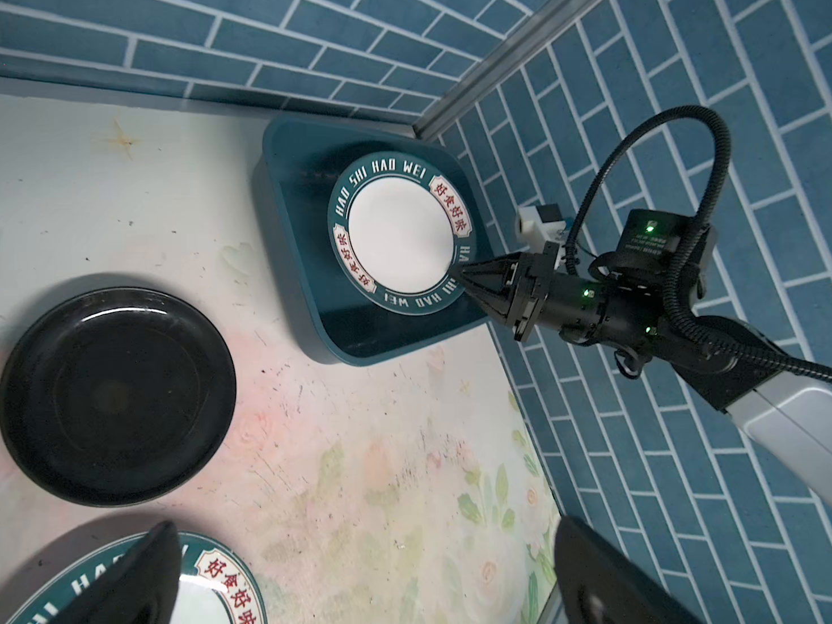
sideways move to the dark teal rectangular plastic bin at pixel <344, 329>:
Left by 1.1 inches
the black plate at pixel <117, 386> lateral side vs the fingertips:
Left
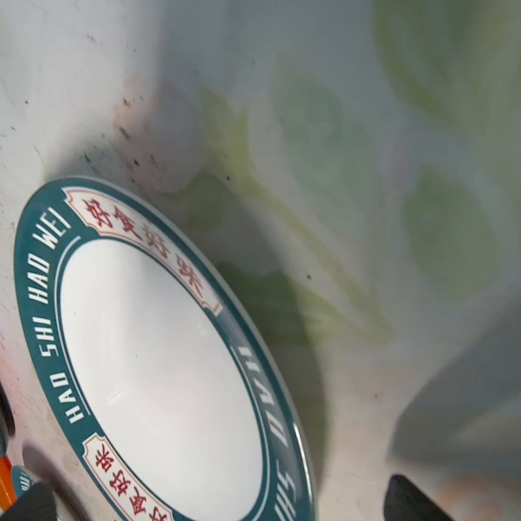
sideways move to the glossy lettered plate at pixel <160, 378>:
Left by 0.9 inches
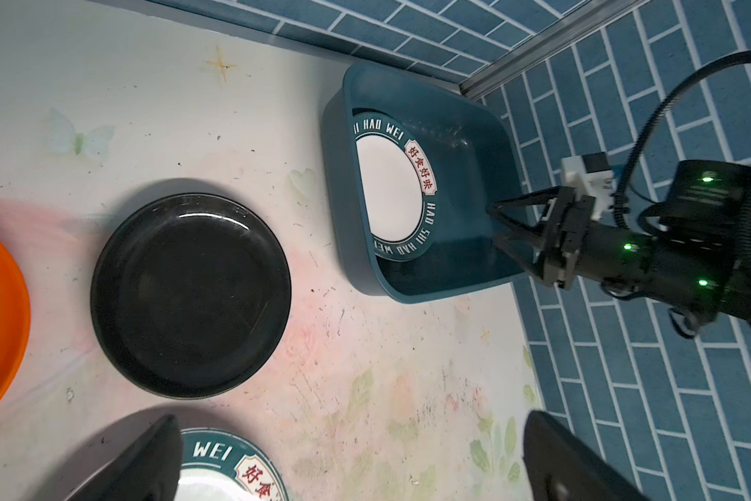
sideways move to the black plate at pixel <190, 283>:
Left by 5.2 inches
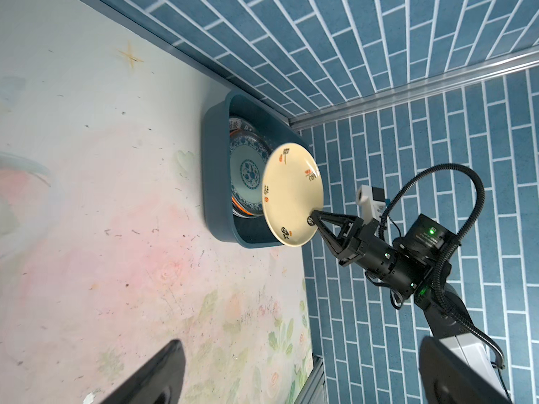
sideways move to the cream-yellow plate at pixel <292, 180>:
Left by 0.6 inches
